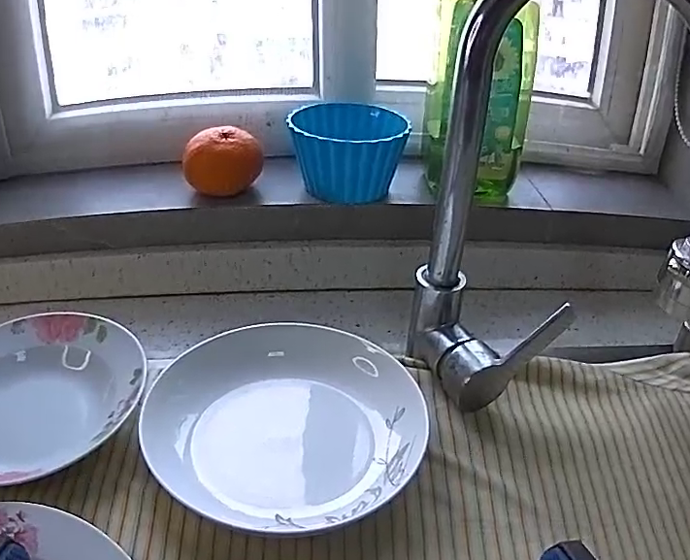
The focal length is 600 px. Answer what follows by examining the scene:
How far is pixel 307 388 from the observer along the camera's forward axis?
0.415 m

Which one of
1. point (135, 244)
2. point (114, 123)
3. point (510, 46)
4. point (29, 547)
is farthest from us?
point (114, 123)

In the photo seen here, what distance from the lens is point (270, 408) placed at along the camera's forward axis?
39.8 cm

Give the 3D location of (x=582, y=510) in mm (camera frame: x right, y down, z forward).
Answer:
(156, 141, 342)

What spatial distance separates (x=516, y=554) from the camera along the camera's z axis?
316 mm

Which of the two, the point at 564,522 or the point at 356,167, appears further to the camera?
the point at 356,167

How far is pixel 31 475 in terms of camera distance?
1.016 ft

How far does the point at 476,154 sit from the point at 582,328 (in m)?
0.273

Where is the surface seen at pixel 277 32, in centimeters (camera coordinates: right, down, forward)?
(-6.5, -26.4, 59.5)

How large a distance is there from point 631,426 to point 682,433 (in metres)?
0.046

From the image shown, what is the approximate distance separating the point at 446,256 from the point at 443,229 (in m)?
0.021

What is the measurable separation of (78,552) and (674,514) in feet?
1.222

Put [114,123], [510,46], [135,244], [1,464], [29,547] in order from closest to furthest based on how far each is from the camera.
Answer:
[29,547]
[1,464]
[510,46]
[135,244]
[114,123]

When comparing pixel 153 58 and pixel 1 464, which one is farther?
pixel 153 58

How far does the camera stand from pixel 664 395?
429 mm

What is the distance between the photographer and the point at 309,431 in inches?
15.05

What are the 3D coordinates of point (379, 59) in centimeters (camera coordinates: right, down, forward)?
(4.3, -24.8, 64.2)

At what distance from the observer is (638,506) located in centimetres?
34.5

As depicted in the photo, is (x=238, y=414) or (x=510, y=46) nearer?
(x=238, y=414)

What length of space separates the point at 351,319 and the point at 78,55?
40.5 cm

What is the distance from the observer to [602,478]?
0.363 m

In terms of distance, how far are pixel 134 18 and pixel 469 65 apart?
0.398 meters

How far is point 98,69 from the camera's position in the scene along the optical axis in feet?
1.918
